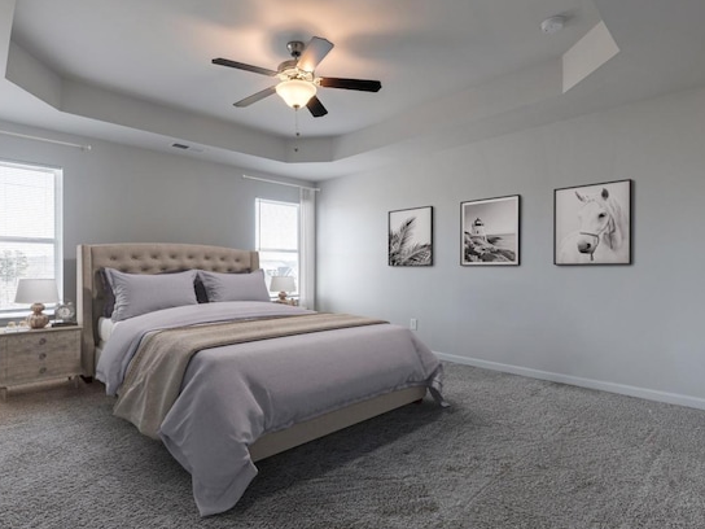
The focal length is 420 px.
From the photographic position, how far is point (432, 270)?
5.07 m

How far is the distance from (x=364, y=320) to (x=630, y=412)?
2060mm

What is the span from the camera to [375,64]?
3.38 metres

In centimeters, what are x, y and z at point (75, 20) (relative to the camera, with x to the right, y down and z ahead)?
(-179, -158, 263)

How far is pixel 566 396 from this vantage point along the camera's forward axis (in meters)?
3.63

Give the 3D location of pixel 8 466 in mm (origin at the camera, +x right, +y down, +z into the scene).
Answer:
(-1862, 1090, 2172)

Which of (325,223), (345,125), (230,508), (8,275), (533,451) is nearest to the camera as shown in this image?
(230,508)

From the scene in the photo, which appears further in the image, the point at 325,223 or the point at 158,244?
the point at 325,223

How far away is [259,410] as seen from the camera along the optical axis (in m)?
2.10

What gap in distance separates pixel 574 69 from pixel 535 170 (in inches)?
44.7

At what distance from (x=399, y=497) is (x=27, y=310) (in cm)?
391

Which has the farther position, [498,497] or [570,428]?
[570,428]

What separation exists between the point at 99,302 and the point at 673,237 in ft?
16.6

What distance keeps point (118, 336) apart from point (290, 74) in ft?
7.43

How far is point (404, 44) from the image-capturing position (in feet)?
10.1

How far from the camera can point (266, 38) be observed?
295 centimetres

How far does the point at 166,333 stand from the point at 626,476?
274cm

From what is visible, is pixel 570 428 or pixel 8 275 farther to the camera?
pixel 8 275

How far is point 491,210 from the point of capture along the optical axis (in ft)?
14.8

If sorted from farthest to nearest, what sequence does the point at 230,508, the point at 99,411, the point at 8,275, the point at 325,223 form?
the point at 325,223
the point at 8,275
the point at 99,411
the point at 230,508

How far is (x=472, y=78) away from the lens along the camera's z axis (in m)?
3.68

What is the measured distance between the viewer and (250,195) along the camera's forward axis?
18.3ft

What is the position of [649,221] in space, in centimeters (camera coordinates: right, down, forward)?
(242, -35, 359)
